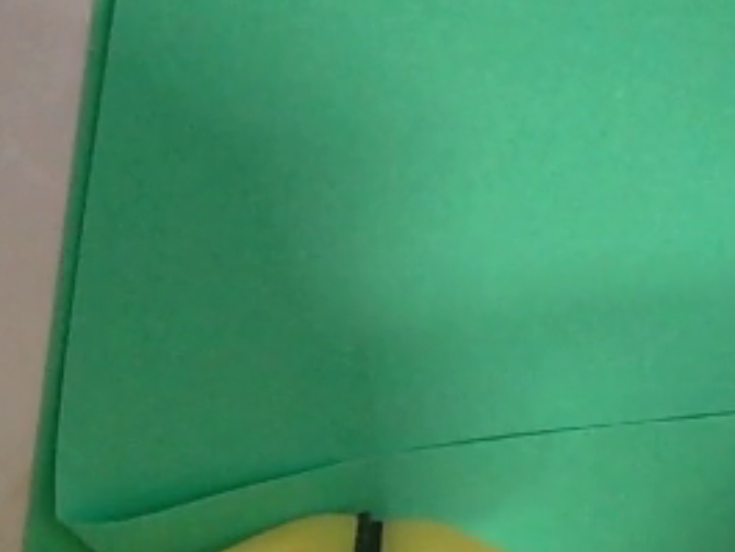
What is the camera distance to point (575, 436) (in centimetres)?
11.0

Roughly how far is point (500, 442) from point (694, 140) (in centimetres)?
3.5

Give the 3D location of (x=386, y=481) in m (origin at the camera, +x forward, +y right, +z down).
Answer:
(0.097, 0.002, 0.018)

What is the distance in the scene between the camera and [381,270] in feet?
0.288

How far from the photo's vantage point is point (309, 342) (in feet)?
0.282

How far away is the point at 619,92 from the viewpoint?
97 mm

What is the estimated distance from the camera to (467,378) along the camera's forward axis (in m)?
0.098

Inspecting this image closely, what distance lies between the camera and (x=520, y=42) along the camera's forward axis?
8.8cm

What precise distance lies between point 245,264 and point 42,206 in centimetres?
1.6

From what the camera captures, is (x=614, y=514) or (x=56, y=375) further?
(x=614, y=514)

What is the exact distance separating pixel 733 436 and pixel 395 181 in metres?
0.063

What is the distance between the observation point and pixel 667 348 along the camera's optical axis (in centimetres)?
11.5

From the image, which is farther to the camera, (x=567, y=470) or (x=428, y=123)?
(x=567, y=470)

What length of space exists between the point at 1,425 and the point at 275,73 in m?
0.030

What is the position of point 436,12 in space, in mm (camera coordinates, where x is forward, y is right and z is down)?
(82, 5, -20)

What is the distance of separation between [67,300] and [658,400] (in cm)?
6.8

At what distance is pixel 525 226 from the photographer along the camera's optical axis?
0.314 ft

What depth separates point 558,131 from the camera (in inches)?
3.71

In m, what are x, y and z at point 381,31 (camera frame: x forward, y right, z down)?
(0.080, 0.001, -0.018)

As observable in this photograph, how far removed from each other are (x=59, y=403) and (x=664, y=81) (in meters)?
0.061
